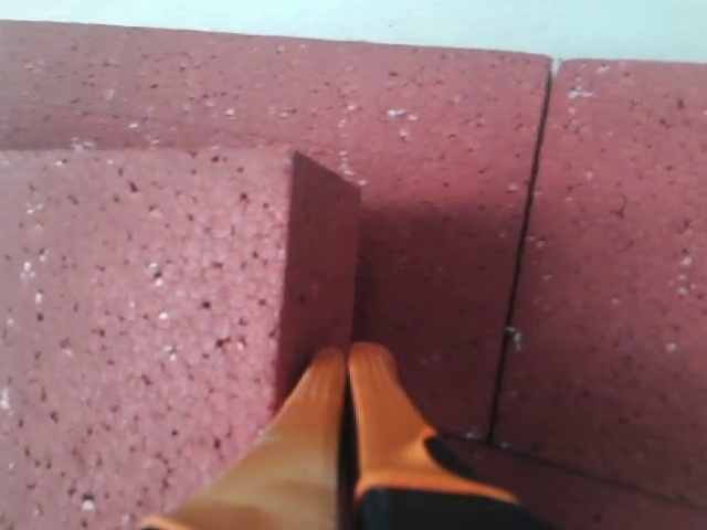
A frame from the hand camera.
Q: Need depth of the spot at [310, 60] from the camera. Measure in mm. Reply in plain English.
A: The spot at [310, 60] has a depth from the camera of 190 mm.
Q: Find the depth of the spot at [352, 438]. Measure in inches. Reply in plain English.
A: The spot at [352, 438] sits 3.8 in from the camera.
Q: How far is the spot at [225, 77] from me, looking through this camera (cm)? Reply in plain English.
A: The camera sees the spot at [225, 77] at a depth of 20.2 cm.
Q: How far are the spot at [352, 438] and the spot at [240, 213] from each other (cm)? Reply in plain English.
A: A string stretched from the spot at [352, 438] to the spot at [240, 213] would measure 4.8 cm.
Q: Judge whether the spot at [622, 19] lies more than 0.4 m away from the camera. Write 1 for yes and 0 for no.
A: 0
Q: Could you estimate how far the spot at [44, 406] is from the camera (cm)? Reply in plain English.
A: Seen from the camera, the spot at [44, 406] lies at a depth of 11.7 cm.
